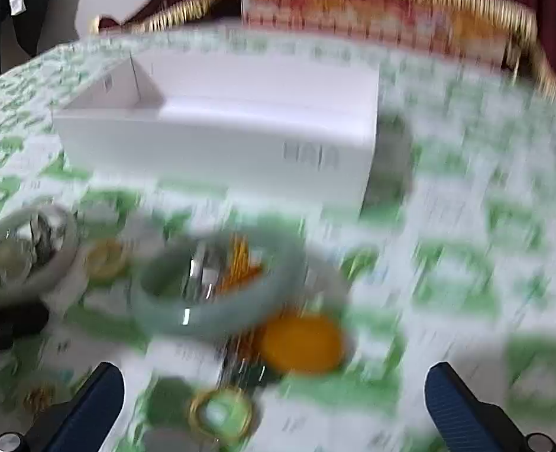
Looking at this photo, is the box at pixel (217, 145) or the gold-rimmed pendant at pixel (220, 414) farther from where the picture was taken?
the box

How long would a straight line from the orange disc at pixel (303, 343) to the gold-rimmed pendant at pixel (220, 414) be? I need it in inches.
1.5 inches

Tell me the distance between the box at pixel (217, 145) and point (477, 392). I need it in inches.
6.3 inches

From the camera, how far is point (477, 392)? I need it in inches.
4.5 inches

